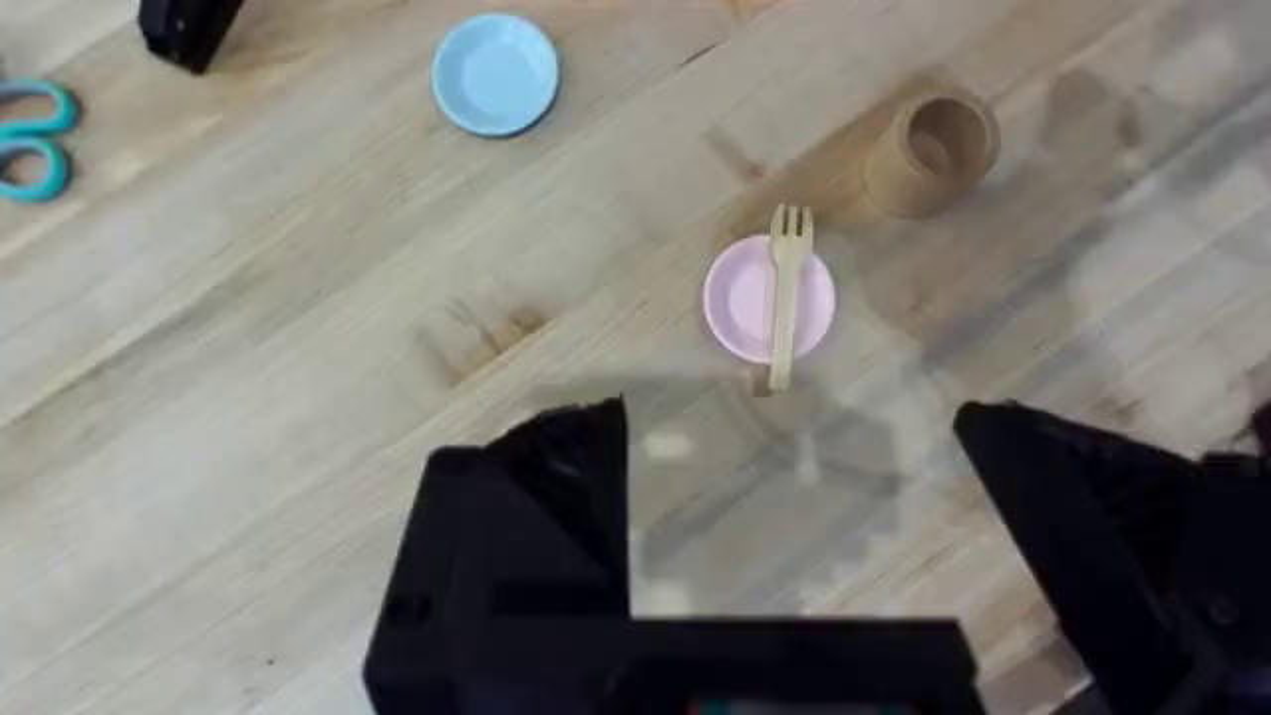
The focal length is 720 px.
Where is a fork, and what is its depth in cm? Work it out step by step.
Pixel: (791, 231)
Edges: (776, 392), (795, 206)
Span in the image = √((795 − 776)² + (392 − 206)²) = 187 px
Actual span ≈ 11.3 cm
Depth = focal length × actual span ÷ span in the image = 720 × 11.3 ÷ 187 = 43.5 cm
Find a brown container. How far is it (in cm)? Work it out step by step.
Pixel: (906, 171)
Edges: (894, 121), (965, 191)
Span in the image = √((965 − 894)² + (191 − 121)²) = 100 px
Actual span ≈ 5.5 cm
Depth = focal length × actual span ÷ span in the image = 720 × 5.5 ÷ 100 = 39.6 cm
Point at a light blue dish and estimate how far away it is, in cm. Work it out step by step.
Pixel: (497, 66)
Edges: (433, 75), (559, 75)
Span in the image = 559 − 433 = 126 px
Actual span ≈ 7.8 cm
Depth = focal length × actual span ÷ span in the image = 720 × 7.8 ÷ 126 = 44.6 cm
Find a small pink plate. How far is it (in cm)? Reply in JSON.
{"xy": [739, 294], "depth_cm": 44.5}
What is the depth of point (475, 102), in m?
0.46
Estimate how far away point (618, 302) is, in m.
0.45
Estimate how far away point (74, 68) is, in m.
0.47
